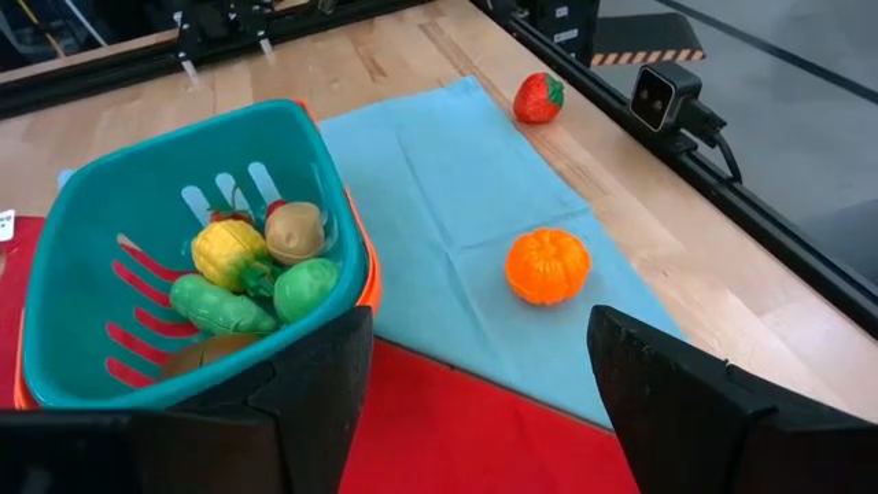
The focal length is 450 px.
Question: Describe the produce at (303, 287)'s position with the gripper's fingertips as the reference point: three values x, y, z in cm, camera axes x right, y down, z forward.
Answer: [-9.4, 0.2, 15.9]

